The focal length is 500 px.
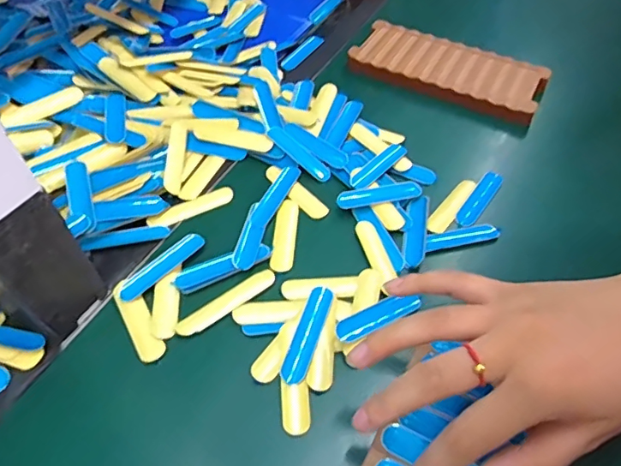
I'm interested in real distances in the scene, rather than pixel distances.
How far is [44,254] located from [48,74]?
0.223m

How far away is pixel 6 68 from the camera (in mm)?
424

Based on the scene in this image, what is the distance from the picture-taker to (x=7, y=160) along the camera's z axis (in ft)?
0.748

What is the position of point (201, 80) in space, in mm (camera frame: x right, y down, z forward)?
(-93, -132, 435)

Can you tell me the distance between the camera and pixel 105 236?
13.47 inches

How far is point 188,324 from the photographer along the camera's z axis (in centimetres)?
30.4

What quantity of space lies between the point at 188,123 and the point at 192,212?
83 millimetres

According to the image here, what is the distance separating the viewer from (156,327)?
0.995 ft

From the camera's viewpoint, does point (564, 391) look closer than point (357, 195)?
Yes

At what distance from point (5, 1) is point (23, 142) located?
20.8 centimetres

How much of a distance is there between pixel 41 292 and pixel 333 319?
162mm

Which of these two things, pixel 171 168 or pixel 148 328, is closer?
pixel 148 328

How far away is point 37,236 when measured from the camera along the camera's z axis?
0.257 metres

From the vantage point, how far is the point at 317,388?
27.7cm

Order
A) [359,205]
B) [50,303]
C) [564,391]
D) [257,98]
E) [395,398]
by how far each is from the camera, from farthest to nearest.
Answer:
[257,98] > [359,205] > [50,303] > [395,398] > [564,391]

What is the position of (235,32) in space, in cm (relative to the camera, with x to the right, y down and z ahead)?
(-7.6, -20.3, 51.0)

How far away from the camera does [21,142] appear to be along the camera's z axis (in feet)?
1.238

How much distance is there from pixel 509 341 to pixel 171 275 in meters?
0.212

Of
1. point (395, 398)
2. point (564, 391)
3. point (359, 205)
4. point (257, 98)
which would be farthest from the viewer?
point (257, 98)

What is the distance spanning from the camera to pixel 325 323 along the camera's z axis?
11.84 inches

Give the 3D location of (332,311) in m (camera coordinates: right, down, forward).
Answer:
(0.014, 0.048, 0.306)

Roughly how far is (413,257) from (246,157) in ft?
0.505

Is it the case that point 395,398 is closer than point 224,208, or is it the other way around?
point 395,398
